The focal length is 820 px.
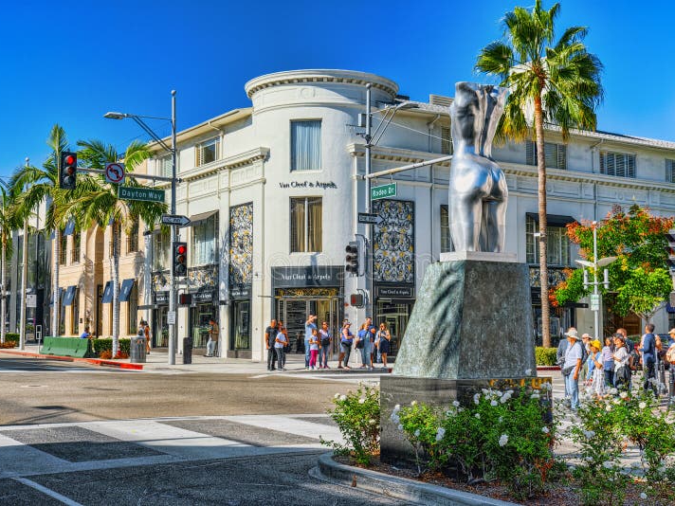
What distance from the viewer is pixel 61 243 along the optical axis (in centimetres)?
5422

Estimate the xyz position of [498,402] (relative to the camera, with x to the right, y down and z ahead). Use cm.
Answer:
(153, 142, 782)

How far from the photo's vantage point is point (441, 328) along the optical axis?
28.6ft

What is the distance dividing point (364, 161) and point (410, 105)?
3.23 metres

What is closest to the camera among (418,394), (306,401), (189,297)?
(418,394)

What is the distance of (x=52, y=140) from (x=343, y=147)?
15494mm

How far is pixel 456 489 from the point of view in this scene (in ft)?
24.9

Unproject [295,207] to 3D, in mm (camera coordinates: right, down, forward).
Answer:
(-1818, -1939, 35431)

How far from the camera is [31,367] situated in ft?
92.1

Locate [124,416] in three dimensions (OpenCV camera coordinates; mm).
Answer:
(-3671, 2821, 14183)

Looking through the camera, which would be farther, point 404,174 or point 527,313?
point 404,174

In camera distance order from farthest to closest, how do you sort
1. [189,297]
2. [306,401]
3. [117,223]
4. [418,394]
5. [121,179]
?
[117,223]
[189,297]
[121,179]
[306,401]
[418,394]

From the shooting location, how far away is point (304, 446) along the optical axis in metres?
11.0

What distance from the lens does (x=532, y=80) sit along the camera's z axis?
29.5 m

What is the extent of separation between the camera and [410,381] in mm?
8643

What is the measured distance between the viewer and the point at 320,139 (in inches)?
1382

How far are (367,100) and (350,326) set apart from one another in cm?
879

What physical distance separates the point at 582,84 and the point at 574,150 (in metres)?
13.3

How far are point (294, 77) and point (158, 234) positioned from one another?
13.3 m

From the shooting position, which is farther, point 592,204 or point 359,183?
point 592,204

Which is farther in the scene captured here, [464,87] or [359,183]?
[359,183]

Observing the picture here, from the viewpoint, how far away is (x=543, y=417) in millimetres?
8492

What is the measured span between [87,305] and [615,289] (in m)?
30.5
